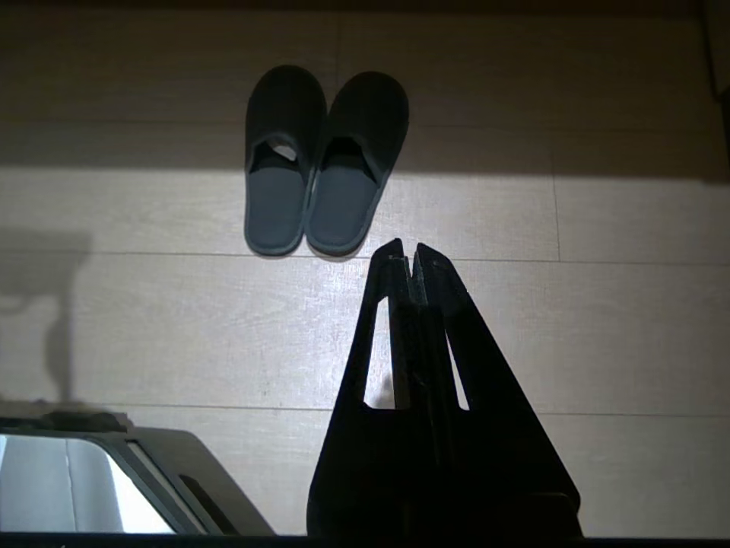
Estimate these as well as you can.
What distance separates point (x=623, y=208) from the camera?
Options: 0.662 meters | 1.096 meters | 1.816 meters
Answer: 0.662 meters
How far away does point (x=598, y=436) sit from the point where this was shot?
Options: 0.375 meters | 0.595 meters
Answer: 0.595 meters
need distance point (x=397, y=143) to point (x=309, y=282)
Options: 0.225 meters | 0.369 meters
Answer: 0.225 meters
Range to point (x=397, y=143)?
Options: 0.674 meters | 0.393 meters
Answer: 0.674 meters
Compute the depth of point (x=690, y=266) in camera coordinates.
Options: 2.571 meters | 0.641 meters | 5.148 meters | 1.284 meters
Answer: 0.641 meters
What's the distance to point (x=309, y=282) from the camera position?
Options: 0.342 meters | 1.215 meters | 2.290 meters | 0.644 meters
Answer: 0.644 meters
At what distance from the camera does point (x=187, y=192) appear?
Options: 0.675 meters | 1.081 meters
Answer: 0.675 meters
